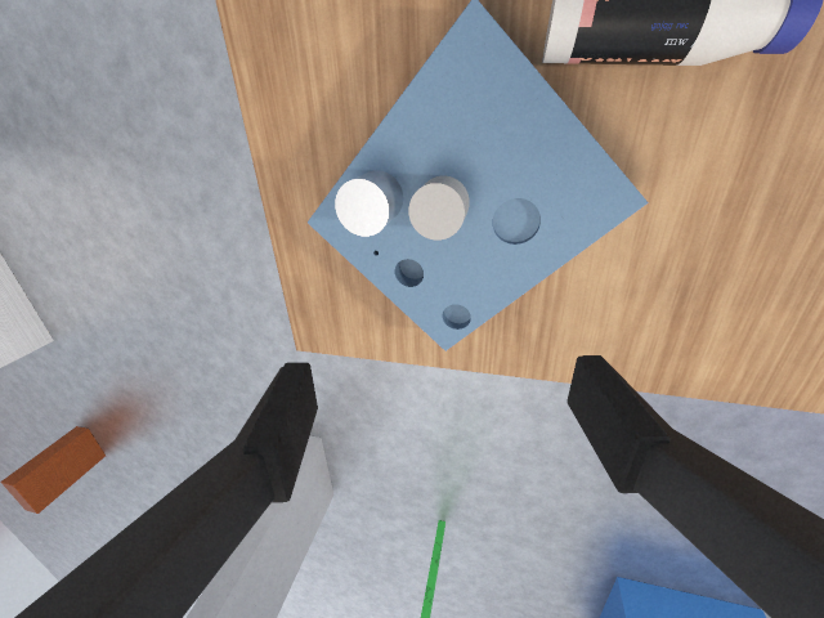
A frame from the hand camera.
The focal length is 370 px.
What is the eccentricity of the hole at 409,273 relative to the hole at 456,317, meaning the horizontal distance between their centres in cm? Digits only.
5.7
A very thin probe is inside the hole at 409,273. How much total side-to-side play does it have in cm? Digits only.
2.6
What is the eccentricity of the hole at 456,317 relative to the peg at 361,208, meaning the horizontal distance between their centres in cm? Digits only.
12.0
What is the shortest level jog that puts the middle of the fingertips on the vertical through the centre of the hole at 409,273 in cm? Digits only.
8.7
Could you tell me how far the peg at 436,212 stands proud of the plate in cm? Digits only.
3.0
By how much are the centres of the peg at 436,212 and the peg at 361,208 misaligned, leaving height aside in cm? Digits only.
5.1
